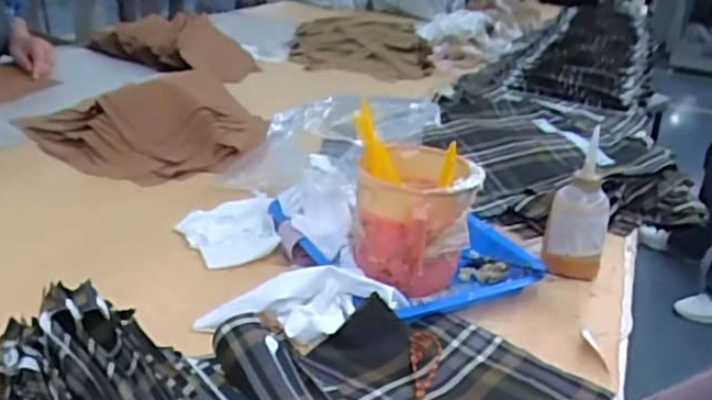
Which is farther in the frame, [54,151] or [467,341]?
[54,151]

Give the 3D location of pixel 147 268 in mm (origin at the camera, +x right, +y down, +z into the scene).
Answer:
(-216, 71, 689)

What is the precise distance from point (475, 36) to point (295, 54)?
58.9cm

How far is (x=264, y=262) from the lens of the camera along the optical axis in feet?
2.378

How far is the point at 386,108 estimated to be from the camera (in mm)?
680

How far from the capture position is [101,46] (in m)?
1.403

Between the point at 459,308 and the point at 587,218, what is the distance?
7.08 inches

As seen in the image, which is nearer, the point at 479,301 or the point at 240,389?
the point at 240,389

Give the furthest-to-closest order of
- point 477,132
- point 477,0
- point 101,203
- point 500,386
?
point 477,0
point 477,132
point 101,203
point 500,386

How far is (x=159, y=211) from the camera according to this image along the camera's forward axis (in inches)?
32.31

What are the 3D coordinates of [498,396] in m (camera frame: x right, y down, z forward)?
(0.116, 0.159, 0.540)

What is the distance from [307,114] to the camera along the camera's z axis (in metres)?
0.655

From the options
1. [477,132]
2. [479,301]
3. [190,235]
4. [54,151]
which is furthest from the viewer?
[477,132]

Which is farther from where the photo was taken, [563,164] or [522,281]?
[563,164]

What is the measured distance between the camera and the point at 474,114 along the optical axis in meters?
1.136

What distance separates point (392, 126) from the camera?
0.686 metres

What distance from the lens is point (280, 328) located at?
0.598m

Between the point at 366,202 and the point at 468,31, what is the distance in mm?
1356

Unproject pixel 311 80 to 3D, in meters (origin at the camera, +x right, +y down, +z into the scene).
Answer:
(-0.101, -0.272, 1.517)

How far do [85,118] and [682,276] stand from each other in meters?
1.816

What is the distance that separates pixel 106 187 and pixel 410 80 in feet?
2.589

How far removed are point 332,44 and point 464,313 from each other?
100.4 cm

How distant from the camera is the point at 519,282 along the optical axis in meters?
0.666
